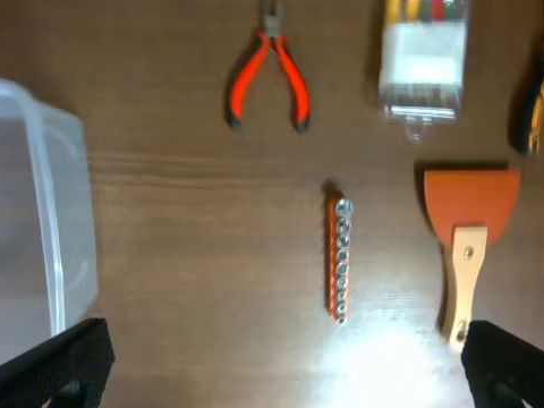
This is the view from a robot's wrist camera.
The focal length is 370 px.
viewer distance to pixel (64, 375): 3.1 in
pixel (187, 222) range from camera: 13.2 in
pixel (345, 118) to pixel (56, 356) depth separation: 10.2 in
pixel (56, 356) distance from pixel (540, 255): 17.3 in
range pixel (345, 118) to pixel (64, 375): 11.8 in
pixel (100, 364)/pixel (540, 255) farther from lens: Pixel (540, 255)
